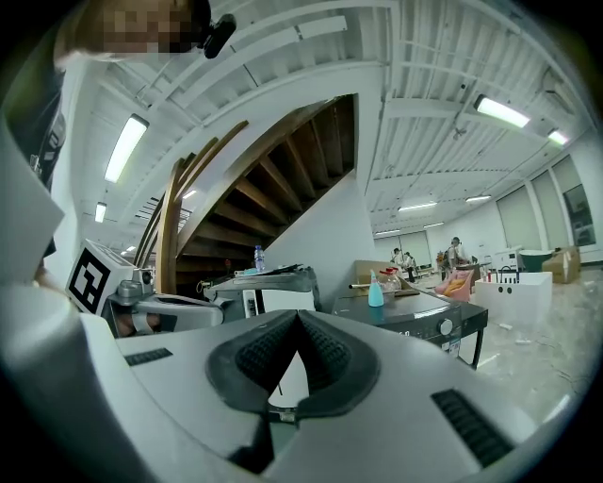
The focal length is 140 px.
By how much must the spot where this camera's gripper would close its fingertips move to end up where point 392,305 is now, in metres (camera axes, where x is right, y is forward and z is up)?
(0.501, 0.540, -0.307)

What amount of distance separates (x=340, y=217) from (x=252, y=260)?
5.061ft

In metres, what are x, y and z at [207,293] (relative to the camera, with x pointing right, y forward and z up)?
(-0.609, 0.798, -0.363)

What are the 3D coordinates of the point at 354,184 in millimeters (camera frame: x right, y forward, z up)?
(870, 2126, 871)

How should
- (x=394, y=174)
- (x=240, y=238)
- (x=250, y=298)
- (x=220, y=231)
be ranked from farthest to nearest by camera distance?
(x=394, y=174)
(x=240, y=238)
(x=220, y=231)
(x=250, y=298)

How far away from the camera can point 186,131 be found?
1059 millimetres

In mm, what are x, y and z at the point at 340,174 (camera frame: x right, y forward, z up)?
(616, 2043, 997)

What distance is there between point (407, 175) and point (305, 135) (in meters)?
2.510

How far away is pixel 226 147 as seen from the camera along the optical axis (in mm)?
1091

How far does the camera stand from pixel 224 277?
57.24 inches

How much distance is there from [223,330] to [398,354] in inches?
3.40

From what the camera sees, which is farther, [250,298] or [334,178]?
[334,178]

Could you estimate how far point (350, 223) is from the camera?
204.9 centimetres

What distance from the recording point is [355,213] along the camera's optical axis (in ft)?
6.762

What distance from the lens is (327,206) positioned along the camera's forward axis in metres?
2.123

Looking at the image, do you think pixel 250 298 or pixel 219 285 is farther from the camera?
pixel 219 285

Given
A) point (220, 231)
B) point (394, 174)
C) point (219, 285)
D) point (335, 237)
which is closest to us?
point (219, 285)

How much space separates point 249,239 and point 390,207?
4.100 metres

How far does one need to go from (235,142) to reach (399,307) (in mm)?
1725

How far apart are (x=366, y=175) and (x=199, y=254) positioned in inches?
100.28

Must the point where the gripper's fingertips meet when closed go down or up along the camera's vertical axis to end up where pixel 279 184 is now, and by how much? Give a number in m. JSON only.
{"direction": "up", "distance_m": 0.601}

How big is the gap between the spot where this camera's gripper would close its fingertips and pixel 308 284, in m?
0.844

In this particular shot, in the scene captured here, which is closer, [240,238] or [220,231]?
[220,231]

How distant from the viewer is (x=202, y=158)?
1.146 m

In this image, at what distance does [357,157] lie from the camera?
1.666 meters

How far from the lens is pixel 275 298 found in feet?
2.418

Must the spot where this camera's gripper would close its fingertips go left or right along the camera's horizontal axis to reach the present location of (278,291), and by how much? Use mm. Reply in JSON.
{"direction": "left", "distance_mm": 116}
